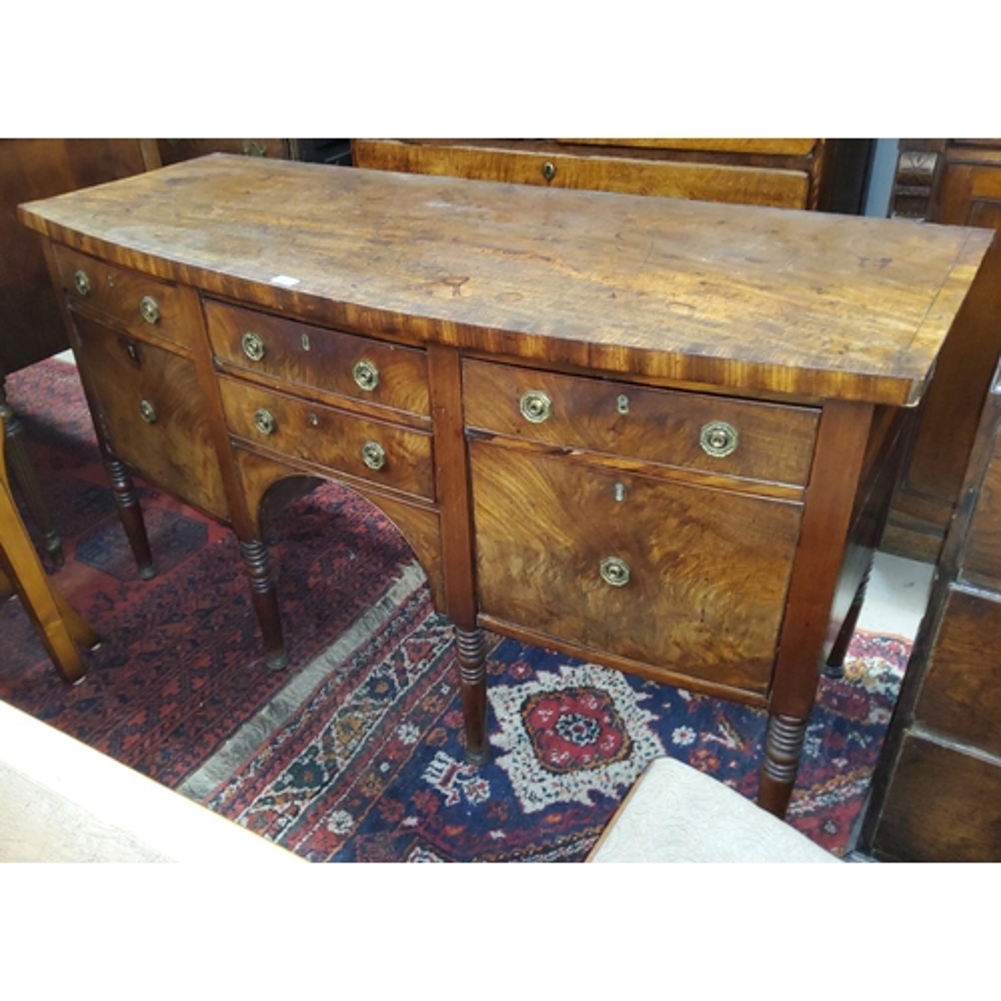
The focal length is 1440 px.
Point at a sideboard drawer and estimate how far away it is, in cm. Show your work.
Position in the image: (643, 421)
Edge pixels: (467, 393), (811, 449)
Apparent size = sqrt((811 - 467)**2 + (449 - 393)**2) = 349 px
Actual size ~ 46.1 cm
Depth = focal length * actual size / apparent size = 1440 * 46.1 / 349 = 190.2 cm
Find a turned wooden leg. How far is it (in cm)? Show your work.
Position in the image: (473, 691)
Edge pixels: (469, 629), (479, 763)
Apparent size = sqrt((479 - 469)**2 + (763 - 629)**2) = 134 px
Actual size ~ 22.2 cm
Depth = focal length * actual size / apparent size = 1440 * 22.2 / 134 = 238.6 cm
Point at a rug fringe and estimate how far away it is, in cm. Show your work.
Position in the image: (299, 689)
Edge pixels: (187, 795), (423, 571)
Apparent size = sqrt((423 - 187)**2 + (795 - 571)**2) = 325 px
Actual size ~ 59.9 cm
Depth = focal length * actual size / apparent size = 1440 * 59.9 / 325 = 265.4 cm
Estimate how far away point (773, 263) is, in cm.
203.9
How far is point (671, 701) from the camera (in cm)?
261.6
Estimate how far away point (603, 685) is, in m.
2.660
